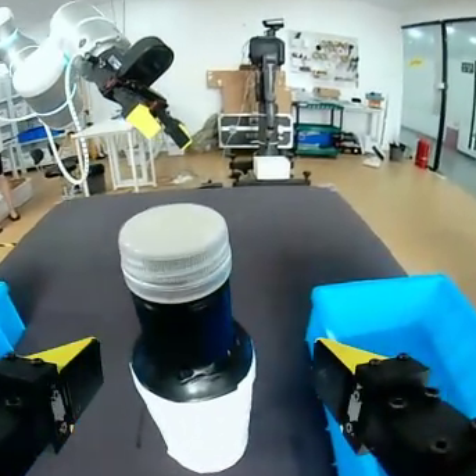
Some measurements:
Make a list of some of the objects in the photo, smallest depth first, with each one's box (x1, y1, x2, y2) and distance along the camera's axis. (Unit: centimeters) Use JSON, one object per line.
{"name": "black and white bottle", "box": [119, 204, 255, 473], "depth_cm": 11.2}
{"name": "white table", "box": [75, 118, 157, 192], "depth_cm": 277.1}
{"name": "red fire extinguisher", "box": [415, 139, 430, 168], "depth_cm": 329.8}
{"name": "blue plastic bin", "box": [18, 125, 62, 144], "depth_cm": 339.2}
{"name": "white pegboard", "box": [286, 31, 359, 87], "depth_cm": 350.8}
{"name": "brown cardboard box", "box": [207, 69, 291, 114], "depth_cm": 353.1}

